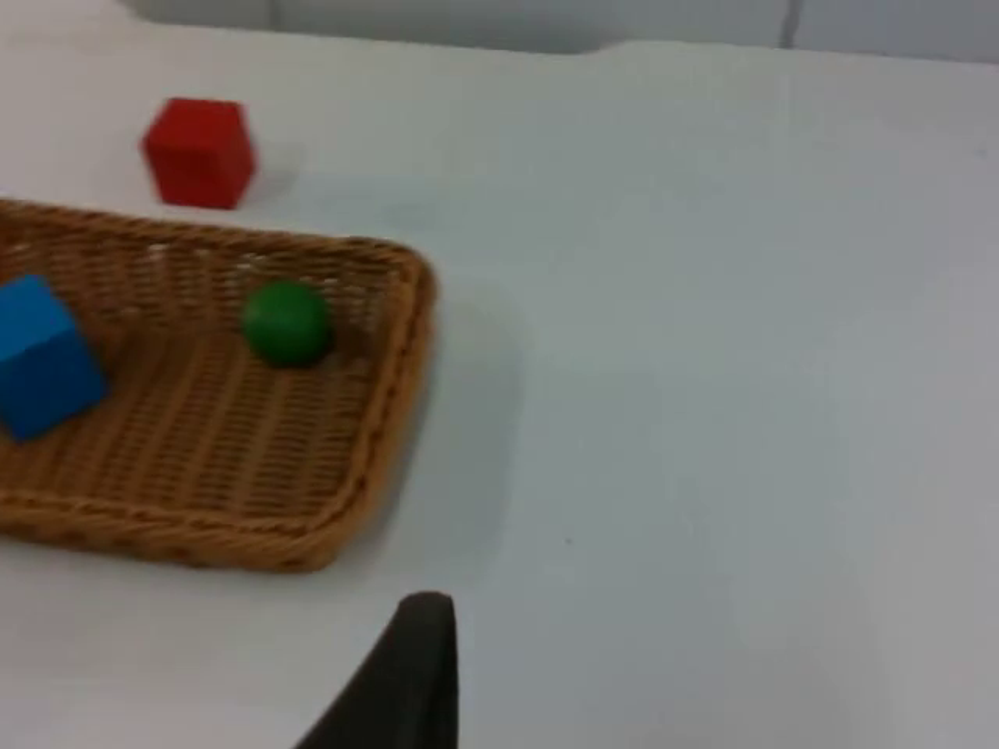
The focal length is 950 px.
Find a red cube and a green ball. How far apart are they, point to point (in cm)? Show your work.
Red cube: pixel (195, 147), depth ≈ 57.2 cm
Green ball: pixel (286, 315), depth ≈ 48.1 cm
Difference in the image plane ≈ 13.1 cm
Depth difference = 57.2 - 48.1 = 9.1 cm
Total distance = sqrt(difference in the image plane^2 + depth difference^2) = sqrt(13.1^2 + 9.1^2) = 16.0 cm
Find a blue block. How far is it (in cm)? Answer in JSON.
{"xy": [50, 373], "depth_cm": 45.9}
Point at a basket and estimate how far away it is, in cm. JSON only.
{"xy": [216, 459], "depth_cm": 46.2}
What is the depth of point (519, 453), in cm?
47.8
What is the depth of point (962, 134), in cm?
64.9
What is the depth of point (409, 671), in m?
0.093
